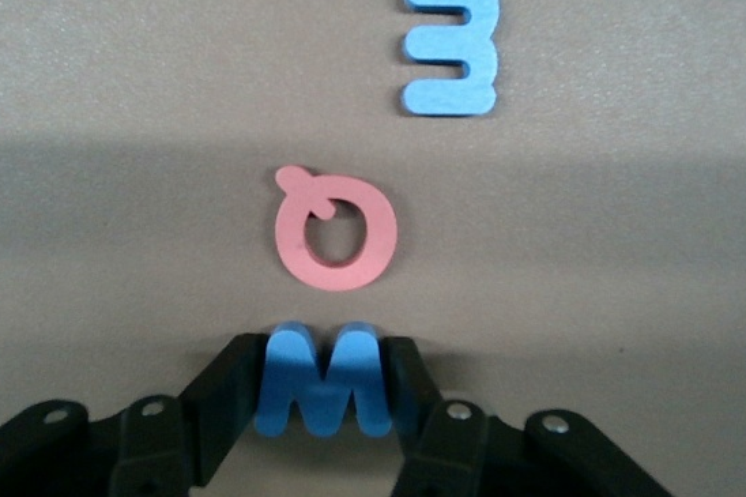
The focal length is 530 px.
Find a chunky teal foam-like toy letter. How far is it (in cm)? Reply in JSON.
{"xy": [290, 376], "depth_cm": 14.6}
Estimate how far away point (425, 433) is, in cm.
10.6
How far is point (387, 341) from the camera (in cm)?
15.1
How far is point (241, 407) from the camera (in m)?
0.144
